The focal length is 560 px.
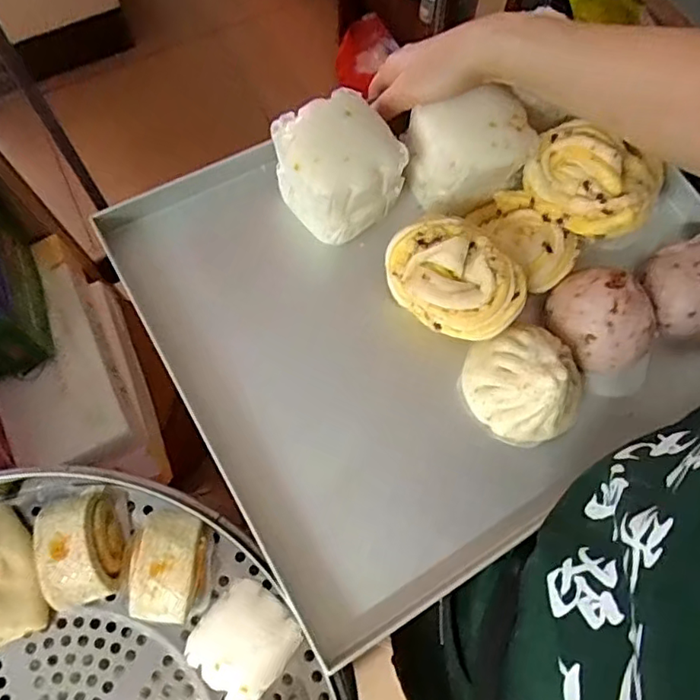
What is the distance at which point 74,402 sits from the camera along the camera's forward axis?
82.0 cm

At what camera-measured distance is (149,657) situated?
0.510 m

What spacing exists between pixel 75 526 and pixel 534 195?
1.574ft

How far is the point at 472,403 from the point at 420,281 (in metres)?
0.100

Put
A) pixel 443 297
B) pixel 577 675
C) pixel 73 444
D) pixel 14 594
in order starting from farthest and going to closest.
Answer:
pixel 73 444 → pixel 14 594 → pixel 443 297 → pixel 577 675

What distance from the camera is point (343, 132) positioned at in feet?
1.335

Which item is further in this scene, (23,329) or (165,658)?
(23,329)

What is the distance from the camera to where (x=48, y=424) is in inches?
31.70

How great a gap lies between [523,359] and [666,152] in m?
0.171

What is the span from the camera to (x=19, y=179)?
0.927 meters

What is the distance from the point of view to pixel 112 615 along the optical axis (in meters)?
0.523

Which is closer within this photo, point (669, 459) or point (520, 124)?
point (669, 459)

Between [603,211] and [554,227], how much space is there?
39 mm

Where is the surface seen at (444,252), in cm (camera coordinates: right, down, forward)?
(6.7, -6.9, 39.6)

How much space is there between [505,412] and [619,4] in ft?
3.118

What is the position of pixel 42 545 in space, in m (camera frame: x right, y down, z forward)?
(-0.268, 0.171, 0.495)

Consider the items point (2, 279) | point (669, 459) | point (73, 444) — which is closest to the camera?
point (669, 459)

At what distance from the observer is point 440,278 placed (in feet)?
1.316

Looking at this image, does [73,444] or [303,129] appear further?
[73,444]

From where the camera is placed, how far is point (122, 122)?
1775mm

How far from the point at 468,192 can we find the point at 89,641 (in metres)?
0.517

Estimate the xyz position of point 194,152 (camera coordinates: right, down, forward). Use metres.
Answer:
(-0.501, -0.637, 1.814)

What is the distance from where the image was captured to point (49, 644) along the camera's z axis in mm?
515
